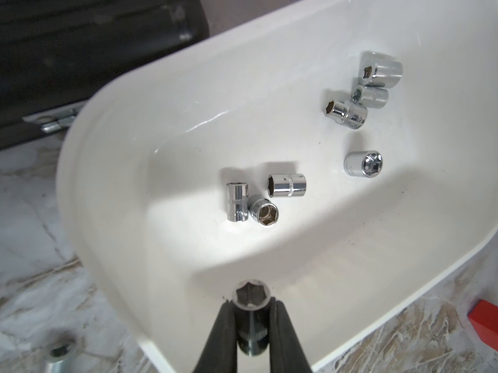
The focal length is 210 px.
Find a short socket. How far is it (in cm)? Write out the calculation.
Pixel: (286, 184)
Edges: (268, 185), (306, 185)
Size in the image = 306 − 268 = 38 px
True size ≈ 2.8 cm
Depth = focal length × true size ÷ size in the image = 210 × 2.8 ÷ 38 = 15.5 cm
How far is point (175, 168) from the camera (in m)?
0.141
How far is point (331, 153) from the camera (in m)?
0.170
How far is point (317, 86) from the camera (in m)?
0.157
